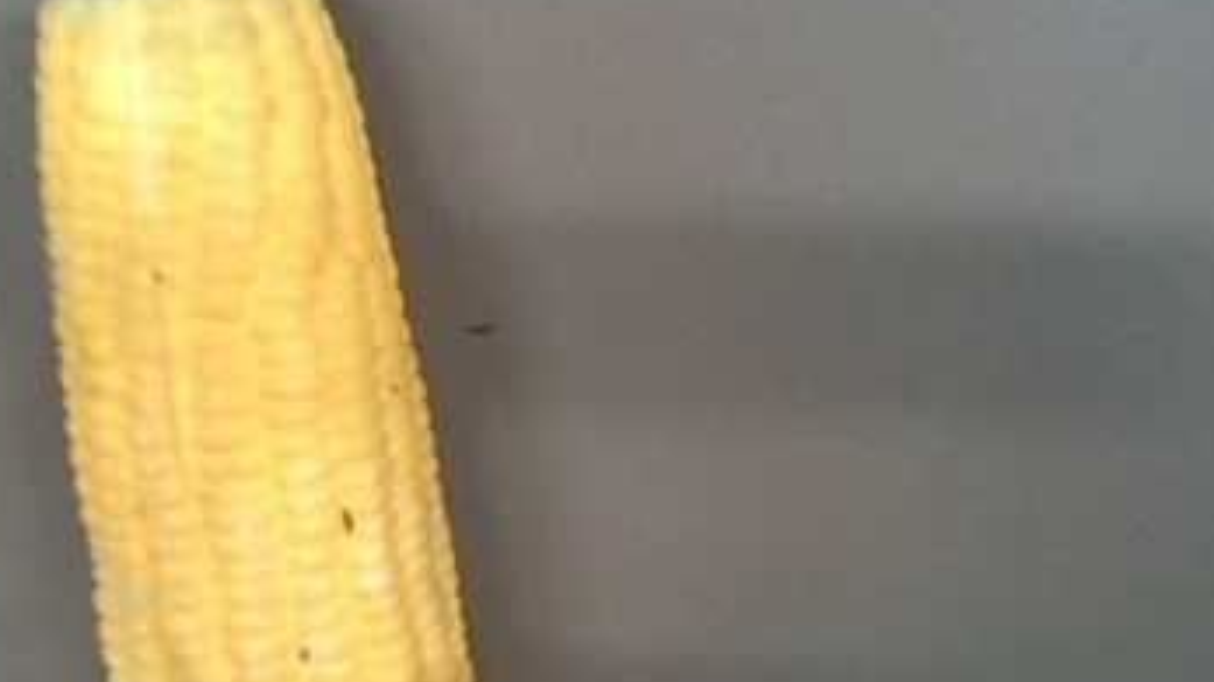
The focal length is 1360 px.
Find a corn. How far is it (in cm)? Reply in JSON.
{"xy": [250, 424], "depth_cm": 16.3}
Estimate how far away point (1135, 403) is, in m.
0.215
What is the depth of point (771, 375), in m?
0.213
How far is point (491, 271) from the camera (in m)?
0.208
